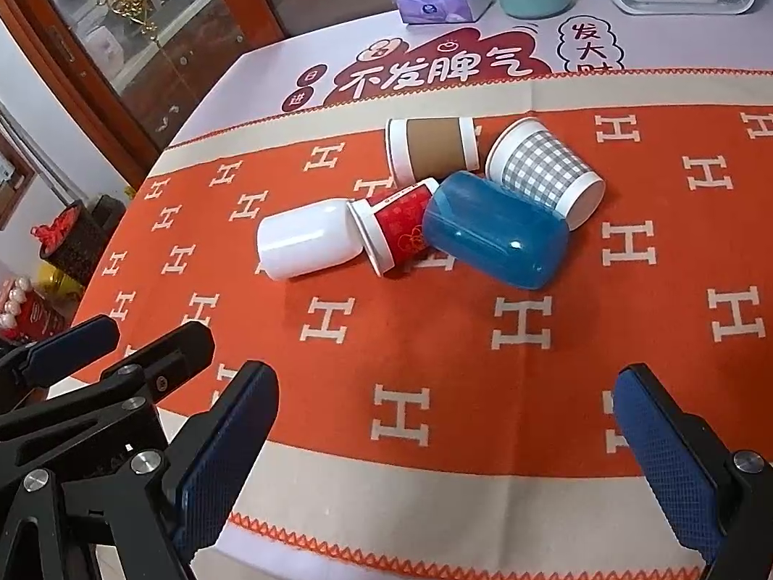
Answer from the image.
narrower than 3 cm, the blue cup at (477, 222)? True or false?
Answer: false
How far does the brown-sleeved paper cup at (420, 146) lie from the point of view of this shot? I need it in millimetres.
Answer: about 417 mm
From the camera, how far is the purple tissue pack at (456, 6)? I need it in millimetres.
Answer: about 650 mm
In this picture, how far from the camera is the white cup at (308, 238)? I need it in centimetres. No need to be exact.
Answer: about 39 cm
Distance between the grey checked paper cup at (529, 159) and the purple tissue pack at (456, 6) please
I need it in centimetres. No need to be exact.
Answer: about 44 cm
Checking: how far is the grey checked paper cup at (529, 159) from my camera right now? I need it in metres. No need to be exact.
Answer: about 0.36 m
